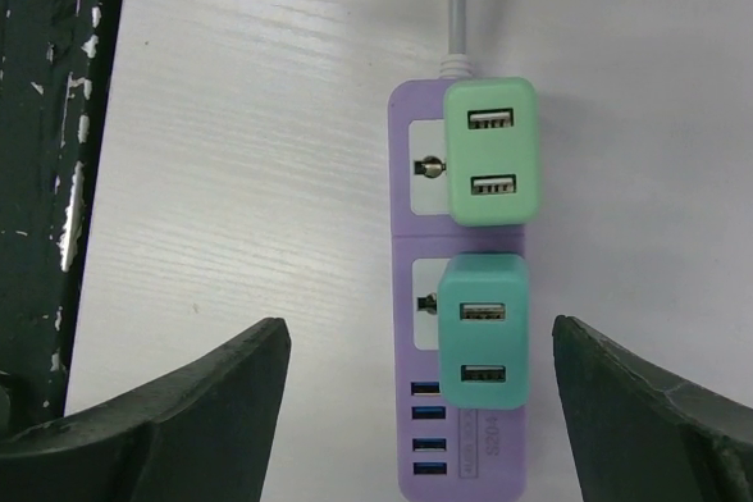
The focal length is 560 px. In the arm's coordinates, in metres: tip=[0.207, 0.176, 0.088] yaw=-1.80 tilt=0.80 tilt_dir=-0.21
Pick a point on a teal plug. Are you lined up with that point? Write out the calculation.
Teal plug: at (484, 281)
Spot straight below the gripper: (422, 298)
Error right in the image ≈ 0.019 m
Error up in the image ≈ 0.012 m
Image right, in the arm's axes = (cos(yaw), sin(yaw)) = (cos(-1.80), sin(-1.80)) = (-0.227, -0.974)
Image up, in the arm's axes = (-sin(yaw), cos(yaw)) = (0.974, -0.227)
Move = error right * image right + error up * image up = 0.019 * (-0.227, -0.974) + 0.012 * (0.974, -0.227) = (0.007, -0.021) m
New position = tip + move = (0.207, 0.176) + (0.007, -0.021) = (0.214, 0.155) m
Distance to move = sqrt(0.007^2 + (-0.021)^2) = 0.022 m
Lined up (within 0.02 m)? 0.022 >= 0.02, so no
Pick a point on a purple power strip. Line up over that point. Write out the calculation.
Purple power strip: at (480, 457)
Spot straight below the gripper: (422, 298)
Error right in the image ≈ 0.021 m
Error up in the image ≈ -0.061 m
Image right, in the arm's axes = (cos(yaw), sin(yaw)) = (cos(-1.80), sin(-1.80)) = (-0.227, -0.974)
Image up, in the arm's axes = (-sin(yaw), cos(yaw)) = (0.974, -0.227)
Move = error right * image right + error up * image up = 0.021 * (-0.227, -0.974) + (-0.061) * (0.974, -0.227) = (-0.064, -0.007) m
New position = tip + move = (0.207, 0.176) + (-0.064, -0.007) = (0.143, 0.169) m
Distance to move = sqrt((-0.064)^2 + (-0.007)^2) = 0.064 m
Lined up already (within 0.02 m)? 0.064 >= 0.02, so no
